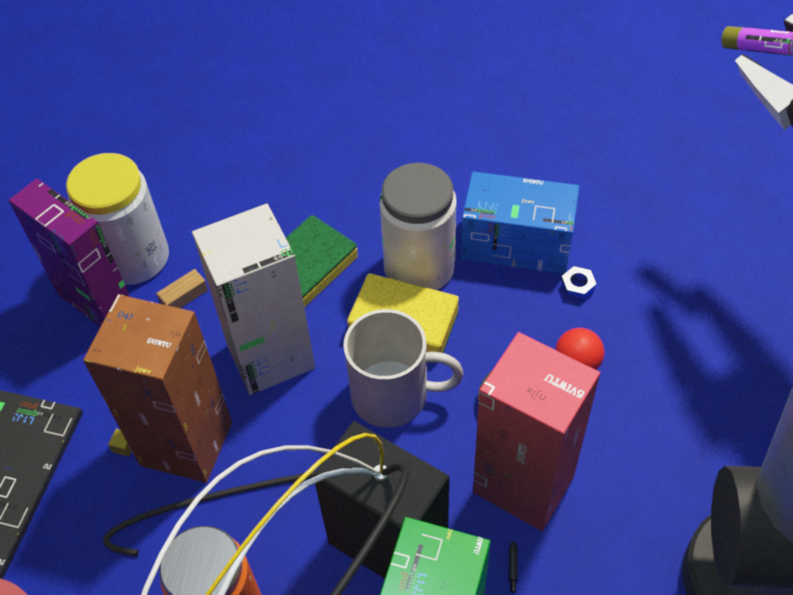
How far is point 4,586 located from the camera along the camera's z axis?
2.359 feet

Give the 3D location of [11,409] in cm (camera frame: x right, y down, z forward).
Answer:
(-40.0, 11.6, 106.7)

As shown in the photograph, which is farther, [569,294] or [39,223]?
[569,294]

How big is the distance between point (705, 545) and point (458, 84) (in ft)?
2.203

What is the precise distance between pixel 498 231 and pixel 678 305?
0.215 m

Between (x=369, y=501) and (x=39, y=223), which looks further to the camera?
(x=39, y=223)

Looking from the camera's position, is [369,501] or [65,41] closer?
[369,501]

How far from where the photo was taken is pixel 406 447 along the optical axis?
1.040 meters

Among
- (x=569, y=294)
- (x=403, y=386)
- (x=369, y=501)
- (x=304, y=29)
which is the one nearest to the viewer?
(x=369, y=501)

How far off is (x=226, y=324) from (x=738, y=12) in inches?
33.63

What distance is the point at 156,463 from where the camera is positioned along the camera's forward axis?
3.343 feet

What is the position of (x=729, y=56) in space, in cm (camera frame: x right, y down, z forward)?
(43.7, -31.5, 134.9)

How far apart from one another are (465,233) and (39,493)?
0.516m

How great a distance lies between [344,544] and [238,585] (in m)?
0.133

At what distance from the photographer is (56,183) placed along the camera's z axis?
4.133 ft

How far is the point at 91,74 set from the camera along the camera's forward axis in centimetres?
136.9

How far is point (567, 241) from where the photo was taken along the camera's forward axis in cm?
110.8

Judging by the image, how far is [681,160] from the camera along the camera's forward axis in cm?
124.8

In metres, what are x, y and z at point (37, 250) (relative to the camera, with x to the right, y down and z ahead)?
(-0.379, -0.050, 1.087)

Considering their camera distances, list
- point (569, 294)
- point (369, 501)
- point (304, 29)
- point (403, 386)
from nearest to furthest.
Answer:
1. point (369, 501)
2. point (403, 386)
3. point (569, 294)
4. point (304, 29)

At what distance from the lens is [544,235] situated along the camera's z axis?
1108 mm

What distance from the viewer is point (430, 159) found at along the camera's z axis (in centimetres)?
126.2

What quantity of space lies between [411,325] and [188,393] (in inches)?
9.06
